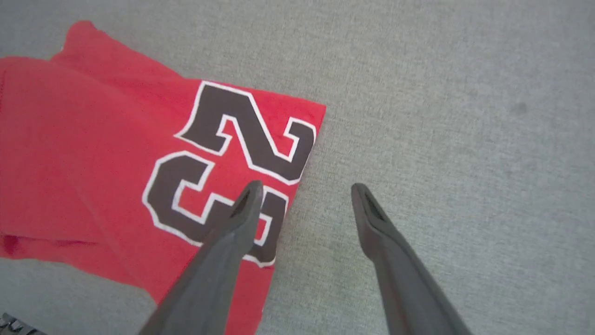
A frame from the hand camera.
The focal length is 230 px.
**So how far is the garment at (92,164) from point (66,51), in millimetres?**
99 millimetres or so.

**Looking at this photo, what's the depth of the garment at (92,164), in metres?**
Somewhere near 0.140 metres.

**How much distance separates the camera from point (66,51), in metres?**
The camera is 0.163 metres from point (66,51).

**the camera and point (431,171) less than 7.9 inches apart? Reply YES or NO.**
YES

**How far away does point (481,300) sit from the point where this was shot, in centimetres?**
I'd estimate 13.4 centimetres.

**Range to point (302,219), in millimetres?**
148 millimetres, roughly.

